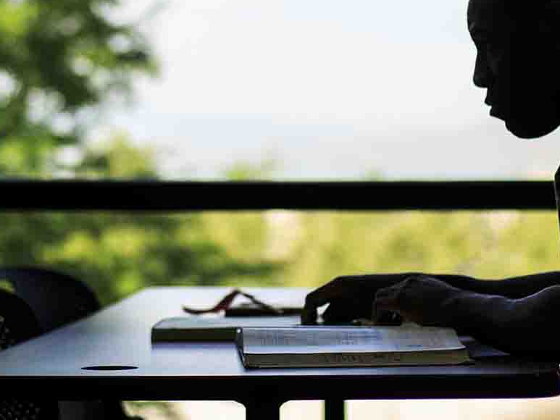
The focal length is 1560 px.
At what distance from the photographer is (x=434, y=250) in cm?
393

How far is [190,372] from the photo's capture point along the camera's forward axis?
212 centimetres

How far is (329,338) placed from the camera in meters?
2.35

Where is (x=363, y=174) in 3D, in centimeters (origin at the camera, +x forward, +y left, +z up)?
(393, -21, 9)

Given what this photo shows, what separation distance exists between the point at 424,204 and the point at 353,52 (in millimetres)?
433

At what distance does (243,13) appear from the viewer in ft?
13.0

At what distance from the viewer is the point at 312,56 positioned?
3985mm

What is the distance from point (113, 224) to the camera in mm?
3998

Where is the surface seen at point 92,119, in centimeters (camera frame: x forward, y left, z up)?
(401, 49, 23)

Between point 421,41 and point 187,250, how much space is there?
2.61ft

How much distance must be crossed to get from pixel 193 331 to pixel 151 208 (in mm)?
1415

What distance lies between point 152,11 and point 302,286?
31.8 inches

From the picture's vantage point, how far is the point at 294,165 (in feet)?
13.0

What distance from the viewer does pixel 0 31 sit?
13.3ft

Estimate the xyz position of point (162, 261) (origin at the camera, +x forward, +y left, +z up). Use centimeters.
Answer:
(400, 30, -13)

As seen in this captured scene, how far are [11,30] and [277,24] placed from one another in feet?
2.32

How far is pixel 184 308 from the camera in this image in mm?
3085

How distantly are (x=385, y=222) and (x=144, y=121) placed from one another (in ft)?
2.19
